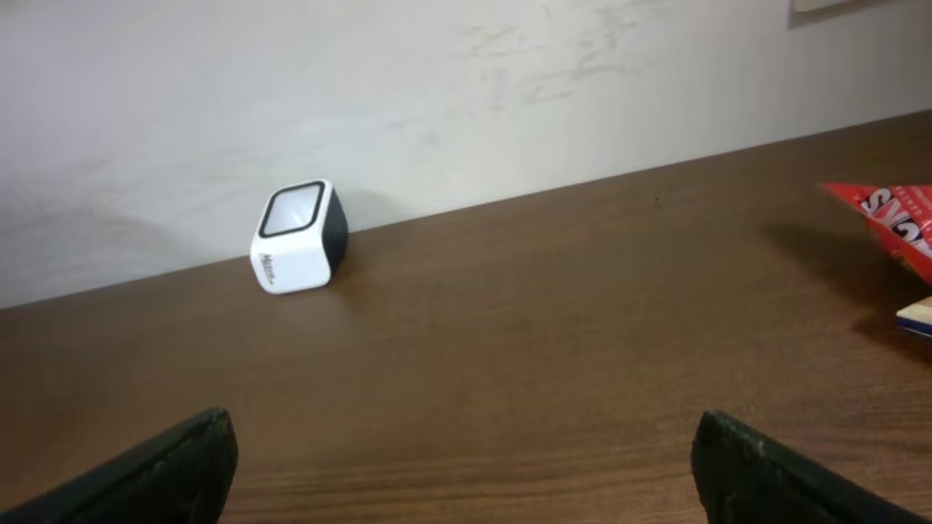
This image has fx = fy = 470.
**Question:** What forward distance along the approach axis separates the fingertips from the packet?
(A) 517 millimeters
(B) 241 millimeters
(C) 52 millimeters
(D) 112 millimeters
**Answer:** (B)

**Question:** Align with the packet: left or right?
(A) left
(B) right
**Answer:** (B)

